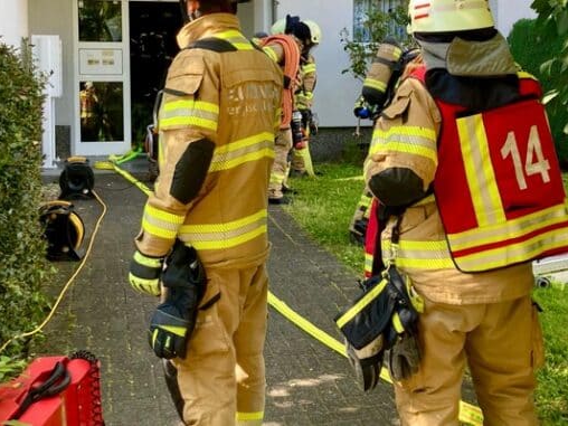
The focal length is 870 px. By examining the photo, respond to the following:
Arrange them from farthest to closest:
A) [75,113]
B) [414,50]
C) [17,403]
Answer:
[75,113] → [414,50] → [17,403]

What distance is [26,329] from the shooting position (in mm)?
4729

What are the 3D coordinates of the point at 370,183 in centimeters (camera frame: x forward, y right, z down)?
(307, 31, -10)

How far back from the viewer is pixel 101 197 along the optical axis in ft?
34.8

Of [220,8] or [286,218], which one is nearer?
[220,8]

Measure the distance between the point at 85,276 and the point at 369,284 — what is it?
13.5 feet

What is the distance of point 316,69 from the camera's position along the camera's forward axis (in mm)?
13801

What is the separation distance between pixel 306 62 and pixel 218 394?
8.24 meters

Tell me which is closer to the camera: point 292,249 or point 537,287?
point 537,287

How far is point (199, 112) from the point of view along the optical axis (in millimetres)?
3036

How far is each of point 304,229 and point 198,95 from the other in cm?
592

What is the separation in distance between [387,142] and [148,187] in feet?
28.3

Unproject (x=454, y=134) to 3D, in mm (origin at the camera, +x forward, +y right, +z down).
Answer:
(3027, 591, -271)

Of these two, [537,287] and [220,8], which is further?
[537,287]

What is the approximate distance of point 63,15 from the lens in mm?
13674

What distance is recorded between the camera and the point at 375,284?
10.7ft

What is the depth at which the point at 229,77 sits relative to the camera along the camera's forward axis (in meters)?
3.15

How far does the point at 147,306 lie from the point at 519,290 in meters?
3.52

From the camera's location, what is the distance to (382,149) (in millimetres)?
3073

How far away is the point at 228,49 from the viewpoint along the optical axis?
3177 millimetres

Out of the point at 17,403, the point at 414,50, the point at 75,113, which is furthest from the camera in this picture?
the point at 75,113

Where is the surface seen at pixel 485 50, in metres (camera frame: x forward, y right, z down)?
(3.03, 0.70, -0.56)

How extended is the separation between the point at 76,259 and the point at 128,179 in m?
4.67
